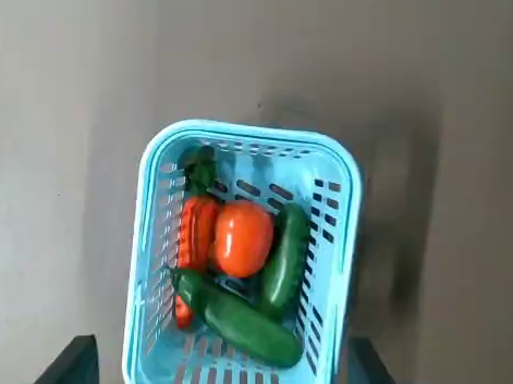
Query: Need the left-right offset of the shopping basket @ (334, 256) wrt the fingertips. Answer in metres.
Result: right 0.089
Query: Need the left-right offset of the tomato wrt the fingertips. Answer in metres.
Result: right 0.003
Query: Is the tomato beyond where the jaws end up after a 0.1 meters advance along their pointing direction?
Result: yes
